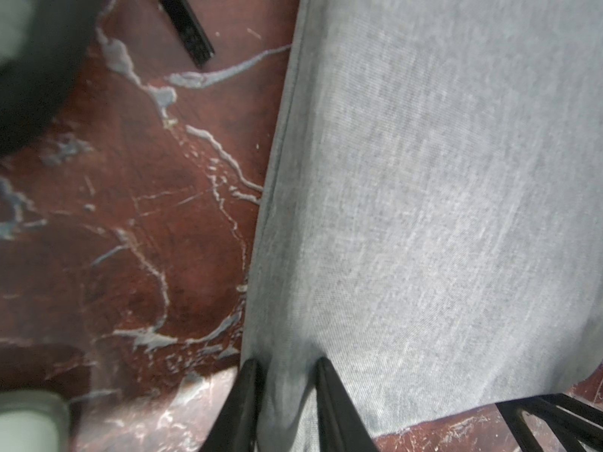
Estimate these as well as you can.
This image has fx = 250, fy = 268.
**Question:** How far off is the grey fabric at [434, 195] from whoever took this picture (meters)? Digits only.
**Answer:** 0.082

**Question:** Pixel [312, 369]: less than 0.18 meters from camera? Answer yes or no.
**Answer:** Yes

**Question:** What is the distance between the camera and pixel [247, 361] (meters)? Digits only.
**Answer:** 0.089

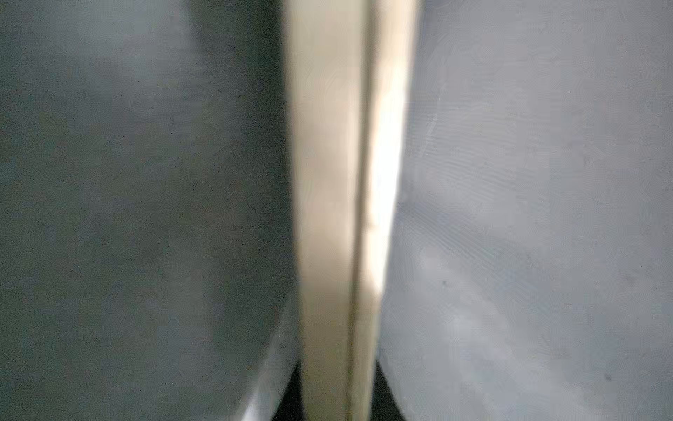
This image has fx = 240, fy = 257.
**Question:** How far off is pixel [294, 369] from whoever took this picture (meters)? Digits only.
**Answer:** 0.077

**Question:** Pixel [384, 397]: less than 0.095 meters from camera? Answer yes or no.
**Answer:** Yes

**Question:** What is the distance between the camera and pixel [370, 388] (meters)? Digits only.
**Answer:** 0.065

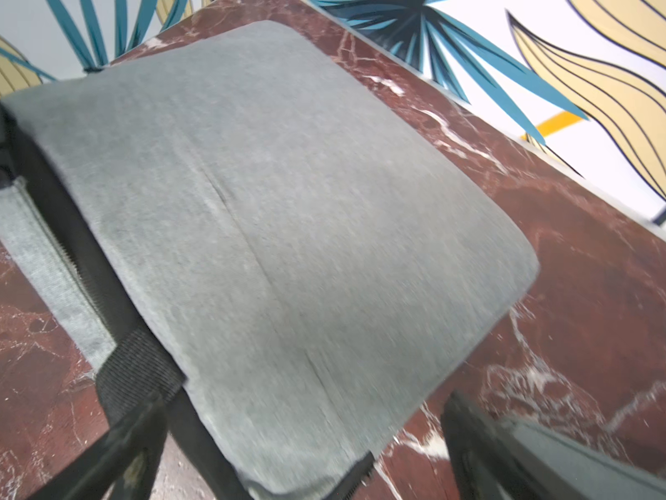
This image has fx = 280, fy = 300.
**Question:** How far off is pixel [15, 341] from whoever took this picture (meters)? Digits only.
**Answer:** 0.219

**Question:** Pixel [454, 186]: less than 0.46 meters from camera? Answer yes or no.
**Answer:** Yes

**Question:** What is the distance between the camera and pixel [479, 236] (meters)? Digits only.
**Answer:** 0.277

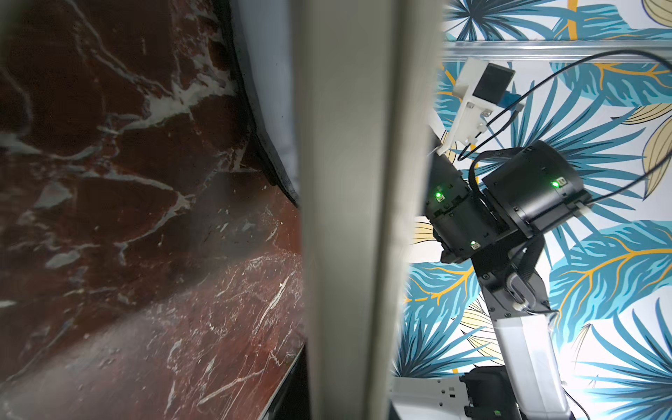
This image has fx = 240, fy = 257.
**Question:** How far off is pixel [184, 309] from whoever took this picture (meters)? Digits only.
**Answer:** 0.202

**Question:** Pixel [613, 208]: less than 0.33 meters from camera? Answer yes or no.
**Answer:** No

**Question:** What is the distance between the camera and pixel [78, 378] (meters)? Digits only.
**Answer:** 0.136

